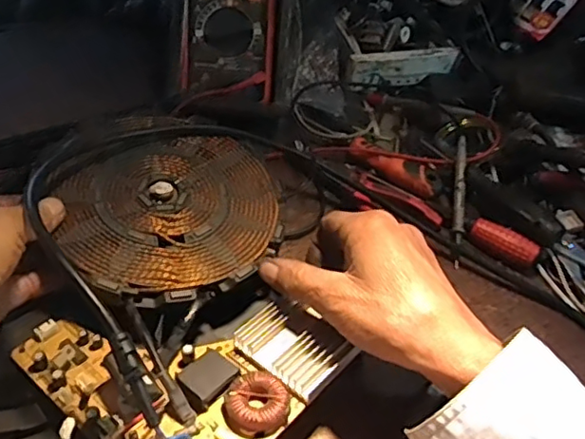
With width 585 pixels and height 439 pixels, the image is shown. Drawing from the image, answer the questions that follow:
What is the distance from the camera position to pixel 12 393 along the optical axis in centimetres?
35.3

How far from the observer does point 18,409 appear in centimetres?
34.6

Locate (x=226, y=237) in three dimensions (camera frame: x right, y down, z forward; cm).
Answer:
(-4.7, 1.2, 42.2)

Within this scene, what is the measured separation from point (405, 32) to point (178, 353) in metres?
0.472

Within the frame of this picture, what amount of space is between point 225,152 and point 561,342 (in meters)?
0.298

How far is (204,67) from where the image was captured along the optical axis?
55.3 cm

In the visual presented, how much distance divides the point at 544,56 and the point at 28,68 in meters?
0.591

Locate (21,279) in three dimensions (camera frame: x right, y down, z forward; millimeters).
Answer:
(-176, 39, 382)

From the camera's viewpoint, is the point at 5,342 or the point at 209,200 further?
the point at 209,200

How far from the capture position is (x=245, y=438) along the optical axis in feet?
1.077

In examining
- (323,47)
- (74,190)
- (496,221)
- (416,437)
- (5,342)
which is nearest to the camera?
(416,437)

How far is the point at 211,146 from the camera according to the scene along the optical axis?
1.572 feet

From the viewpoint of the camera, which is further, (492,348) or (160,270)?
(160,270)

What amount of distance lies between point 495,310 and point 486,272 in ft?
0.114

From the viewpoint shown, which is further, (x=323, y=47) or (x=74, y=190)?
(x=323, y=47)

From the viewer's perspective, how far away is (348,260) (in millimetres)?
362

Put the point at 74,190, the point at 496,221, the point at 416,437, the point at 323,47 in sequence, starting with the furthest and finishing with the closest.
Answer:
the point at 323,47, the point at 496,221, the point at 74,190, the point at 416,437

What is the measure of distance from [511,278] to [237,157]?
0.244m

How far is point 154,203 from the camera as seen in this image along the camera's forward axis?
0.426 m

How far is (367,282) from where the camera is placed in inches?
13.62

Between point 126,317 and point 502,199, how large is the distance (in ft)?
1.103

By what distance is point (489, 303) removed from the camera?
18.83 inches

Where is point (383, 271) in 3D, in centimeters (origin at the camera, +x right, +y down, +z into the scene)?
(5.2, 3.0, 34.5)
